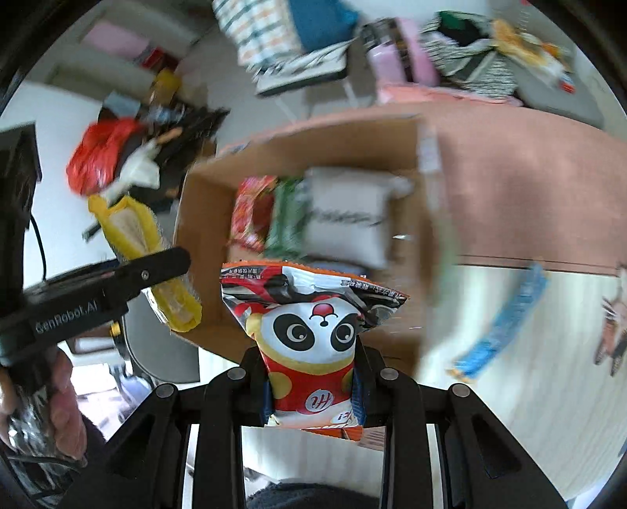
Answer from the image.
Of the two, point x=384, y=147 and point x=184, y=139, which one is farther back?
Between point x=384, y=147 and point x=184, y=139, the one lying at greater depth is point x=184, y=139.
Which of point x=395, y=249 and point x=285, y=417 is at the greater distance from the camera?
Comparing point x=285, y=417 and point x=395, y=249, the more distant object is point x=395, y=249.
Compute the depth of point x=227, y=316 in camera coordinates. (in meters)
In camera coordinates, point x=227, y=316 has a depth of 0.394 m.
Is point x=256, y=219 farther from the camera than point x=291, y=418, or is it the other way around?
Comparing point x=256, y=219 with point x=291, y=418, the object at greater depth is point x=256, y=219.
